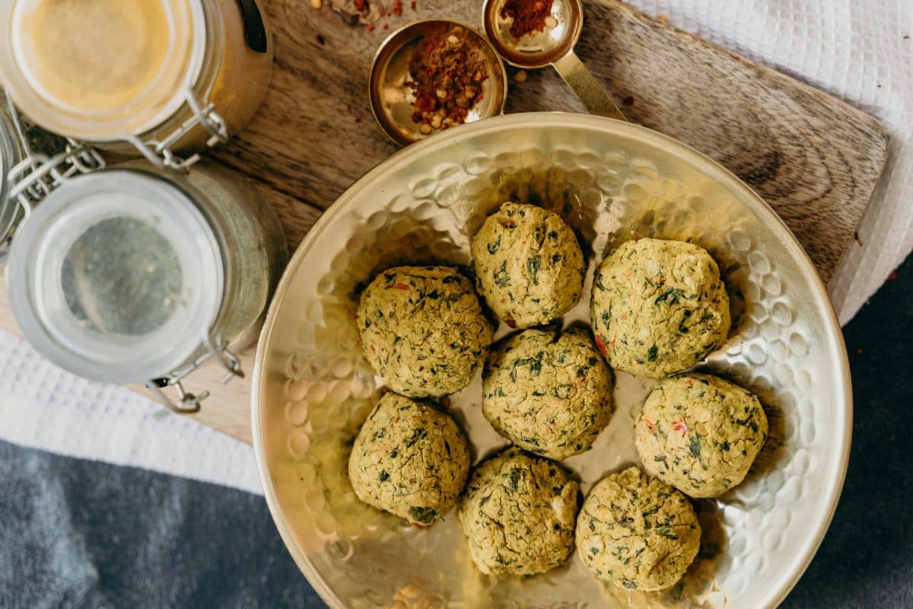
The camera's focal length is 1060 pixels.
Q1. To pick up the gold measuring spoon near column 399, row 78, how wide is it across (cm)?
A1. 5.1 centimeters.

Q2. From this photo, how wide is the metal clasp closure near column 175, row 136 (cm)?
A2. 2.7 centimeters.

Q3. need width of the spoon handle
[cm]
A3. 0.9 centimeters.

Q4. What's the glass jar near column 146, row 273's width (cm)?
A4. 8.5 centimeters.

Q5. What distance separates the spoon handle from the camera (cm)?
A5. 39.4 centimeters.

